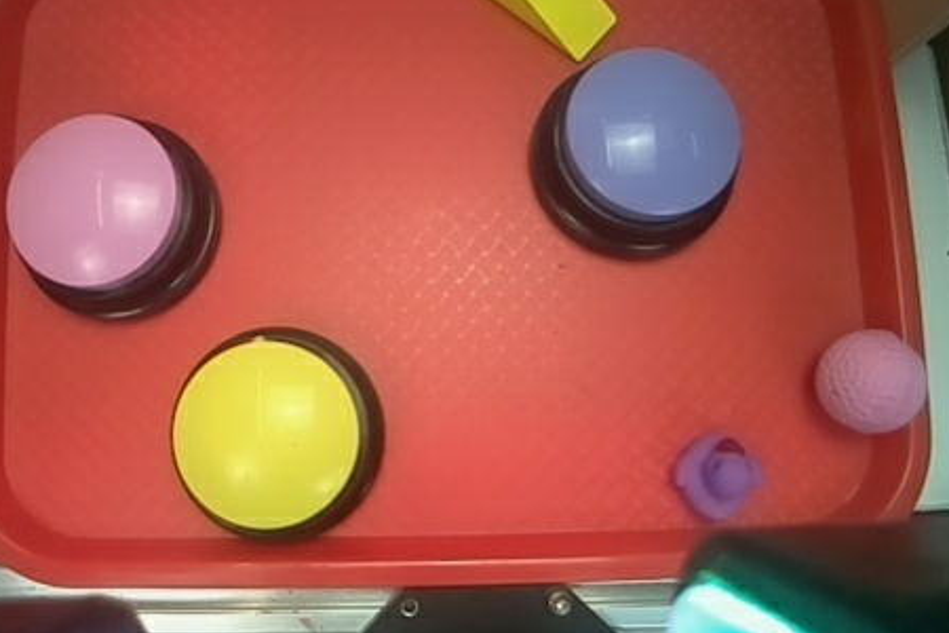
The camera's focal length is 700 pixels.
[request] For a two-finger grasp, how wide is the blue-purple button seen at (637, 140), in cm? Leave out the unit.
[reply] 7.3
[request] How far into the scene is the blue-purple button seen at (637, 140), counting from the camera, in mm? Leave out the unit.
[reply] 267
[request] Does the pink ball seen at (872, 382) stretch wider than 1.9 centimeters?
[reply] yes
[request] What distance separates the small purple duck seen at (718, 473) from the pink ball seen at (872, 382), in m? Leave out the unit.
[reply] 0.068
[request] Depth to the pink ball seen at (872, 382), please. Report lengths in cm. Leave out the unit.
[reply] 26.1
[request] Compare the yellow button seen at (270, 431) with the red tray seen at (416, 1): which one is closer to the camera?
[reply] yellow button
